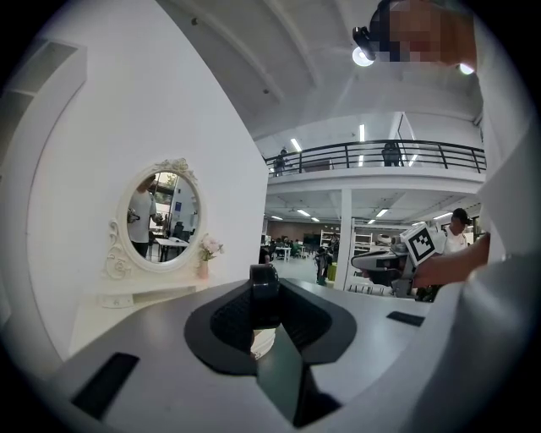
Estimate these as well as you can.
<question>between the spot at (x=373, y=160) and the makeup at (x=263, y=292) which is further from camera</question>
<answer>spot at (x=373, y=160)</answer>
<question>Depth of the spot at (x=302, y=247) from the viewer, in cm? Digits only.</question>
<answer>543.7</answer>
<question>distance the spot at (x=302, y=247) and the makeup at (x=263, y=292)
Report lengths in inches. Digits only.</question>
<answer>224.7</answer>
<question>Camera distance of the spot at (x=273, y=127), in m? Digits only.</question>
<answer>4.328</answer>
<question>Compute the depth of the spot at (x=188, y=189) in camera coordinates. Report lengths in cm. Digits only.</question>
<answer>78.6</answer>
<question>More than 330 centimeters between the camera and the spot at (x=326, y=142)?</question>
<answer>yes</answer>
